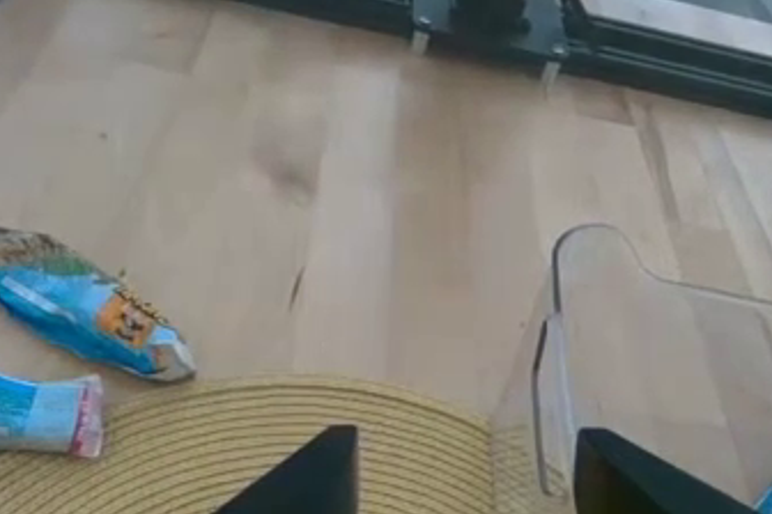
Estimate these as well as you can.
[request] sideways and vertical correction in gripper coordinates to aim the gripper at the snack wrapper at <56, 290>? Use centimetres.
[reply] Move the gripper 16.5 cm to the left and 3.8 cm down.
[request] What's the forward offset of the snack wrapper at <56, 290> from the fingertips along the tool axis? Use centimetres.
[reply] Around 22.7 cm forward.
